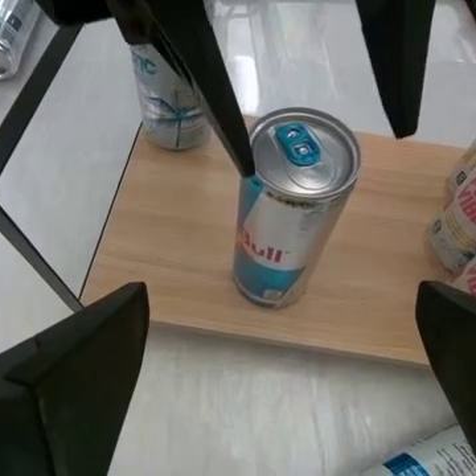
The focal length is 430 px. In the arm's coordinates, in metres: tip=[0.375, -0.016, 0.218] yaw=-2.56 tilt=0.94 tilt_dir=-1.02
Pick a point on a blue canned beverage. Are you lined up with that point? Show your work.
Blue canned beverage: at (283, 226)
Spot straight below the gripper: (242, 438)
Error right in the picture ~ 0.012 m
Error up in the picture ~ 0.071 m
Picture right, in the arm's axes = (cos(yaw), sin(yaw)) = (cos(-2.56), sin(-2.56)) = (-0.836, -0.549)
Picture up, in the arm's axes = (-sin(yaw), cos(yaw)) = (0.549, -0.836)
Move = error right * picture right + error up * picture up = 0.012 * (-0.836, -0.549) + 0.071 * (0.549, -0.836) = (0.029, -0.066) m
New position = tip + move = (0.375, -0.016) + (0.029, -0.066) = (0.404, -0.082) m
Distance to move = sqrt(0.029**2 + (-0.066)**2) = 0.072 m
Lined up (within 0.02 m)? 0.072 >= 0.02, so no
